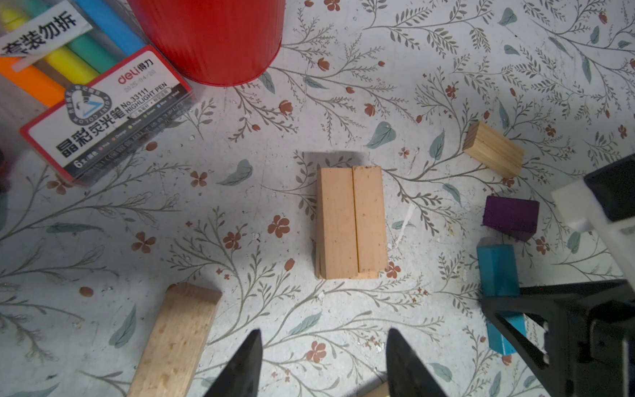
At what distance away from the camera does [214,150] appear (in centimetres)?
19.1

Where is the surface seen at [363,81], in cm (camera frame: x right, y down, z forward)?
(4.4, -10.2, 23.0)

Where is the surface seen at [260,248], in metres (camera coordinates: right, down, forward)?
(-0.044, 0.036, 0.189)

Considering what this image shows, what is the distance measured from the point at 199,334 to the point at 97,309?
75 mm

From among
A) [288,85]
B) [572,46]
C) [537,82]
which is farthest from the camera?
[572,46]

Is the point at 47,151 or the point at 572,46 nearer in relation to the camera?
the point at 47,151

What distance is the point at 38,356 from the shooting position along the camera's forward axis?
5.97 inches

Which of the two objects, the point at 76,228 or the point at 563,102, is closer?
the point at 76,228

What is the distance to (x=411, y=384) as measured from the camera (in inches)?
2.64

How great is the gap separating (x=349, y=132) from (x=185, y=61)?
0.437 ft

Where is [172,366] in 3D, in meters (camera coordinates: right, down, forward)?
(-0.085, 0.092, 0.142)

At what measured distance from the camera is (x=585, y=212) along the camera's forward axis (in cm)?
15.1

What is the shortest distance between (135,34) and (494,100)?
1.090 ft

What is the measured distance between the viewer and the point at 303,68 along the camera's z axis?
0.713ft

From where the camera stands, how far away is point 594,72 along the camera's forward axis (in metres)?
0.31

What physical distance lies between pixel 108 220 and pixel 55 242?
3.1 cm

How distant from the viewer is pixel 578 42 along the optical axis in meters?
0.31

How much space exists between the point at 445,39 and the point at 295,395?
0.34 metres

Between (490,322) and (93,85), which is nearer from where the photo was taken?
(93,85)

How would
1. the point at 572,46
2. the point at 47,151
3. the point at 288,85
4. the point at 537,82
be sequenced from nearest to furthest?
the point at 47,151 → the point at 288,85 → the point at 537,82 → the point at 572,46

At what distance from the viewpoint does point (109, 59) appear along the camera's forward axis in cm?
16.9

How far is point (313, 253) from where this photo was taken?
0.650 ft

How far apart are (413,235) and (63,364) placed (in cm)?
26.4
